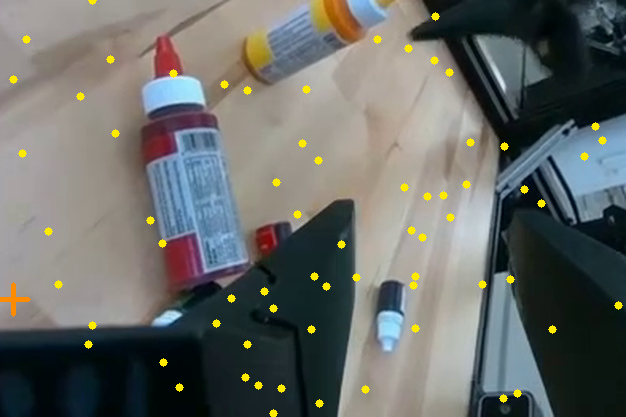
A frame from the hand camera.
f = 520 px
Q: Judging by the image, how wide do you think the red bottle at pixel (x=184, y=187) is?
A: about 3.4 centimetres
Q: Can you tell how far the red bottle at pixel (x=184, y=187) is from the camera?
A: about 22.2 centimetres
